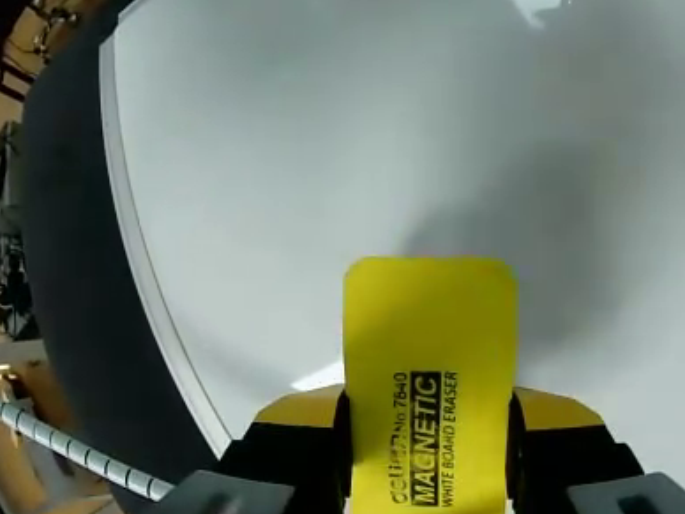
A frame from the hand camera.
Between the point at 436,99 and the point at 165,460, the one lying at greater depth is the point at 165,460.
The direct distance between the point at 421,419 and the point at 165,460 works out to 19 cm.
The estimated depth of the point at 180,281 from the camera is 19 cm.
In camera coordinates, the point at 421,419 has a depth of 9 cm.
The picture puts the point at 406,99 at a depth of 16 cm.
